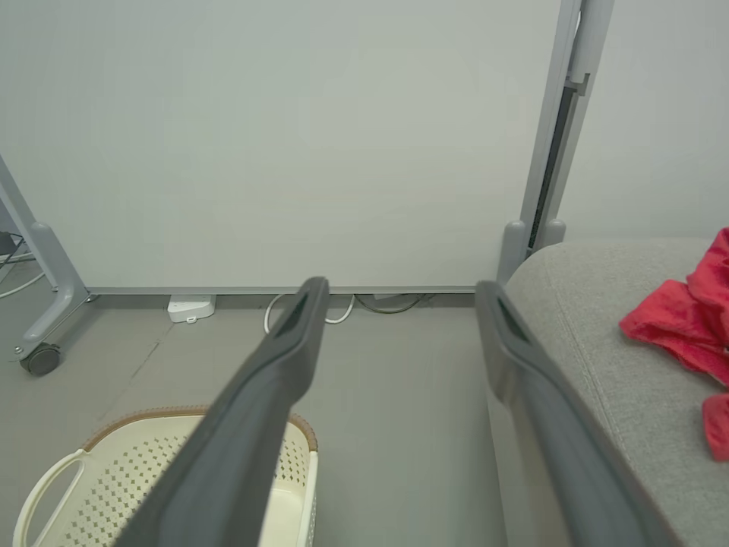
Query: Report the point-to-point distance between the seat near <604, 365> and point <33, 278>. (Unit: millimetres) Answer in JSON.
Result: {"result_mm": 1334}
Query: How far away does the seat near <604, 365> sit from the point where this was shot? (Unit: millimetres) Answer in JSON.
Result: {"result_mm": 279}
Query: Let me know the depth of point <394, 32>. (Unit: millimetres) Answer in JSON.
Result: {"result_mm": 532}
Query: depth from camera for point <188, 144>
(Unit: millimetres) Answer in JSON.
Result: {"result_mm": 660}
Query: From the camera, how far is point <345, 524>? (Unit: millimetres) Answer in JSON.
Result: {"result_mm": 514}
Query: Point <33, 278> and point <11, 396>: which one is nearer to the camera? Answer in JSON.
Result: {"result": "point <11, 396>"}
